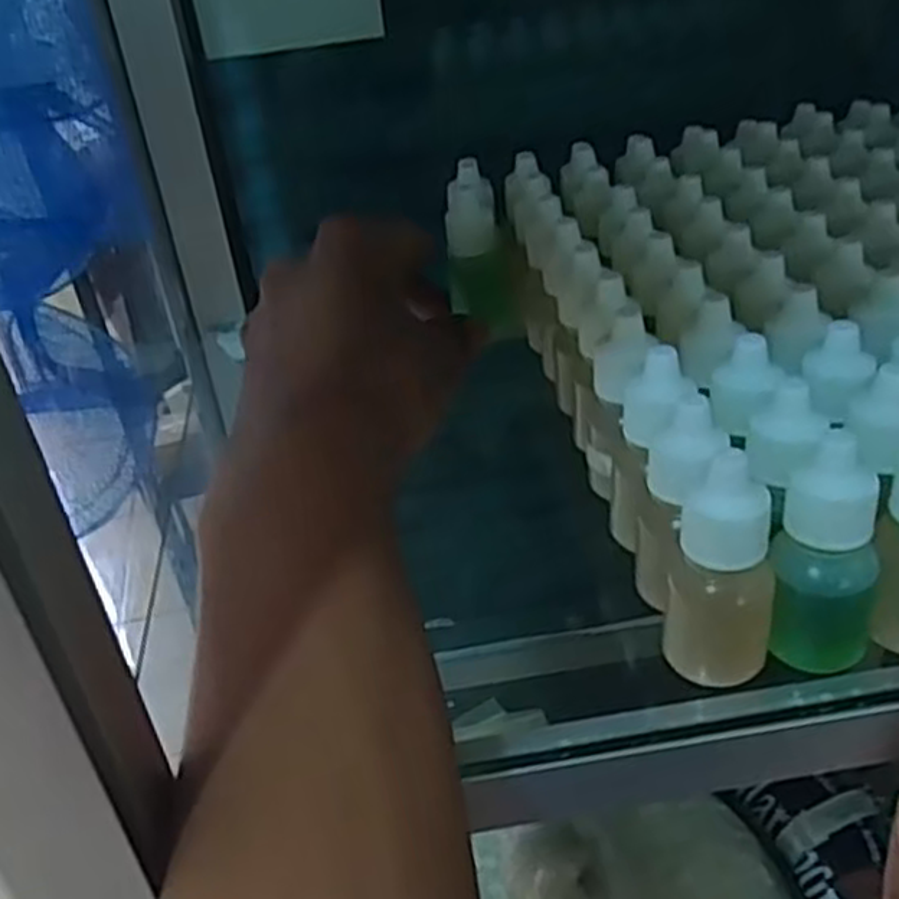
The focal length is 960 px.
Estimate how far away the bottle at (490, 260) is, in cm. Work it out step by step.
Edges: (476, 160), (488, 332)
Actual size ≈ 6.5 cm
Size in pixels = √((488 - 476)² + (332 - 160)²) = 172 px
Depth = focal length × actual size / size in pixels = 960 × 6.5 / 172 = 36.3 cm
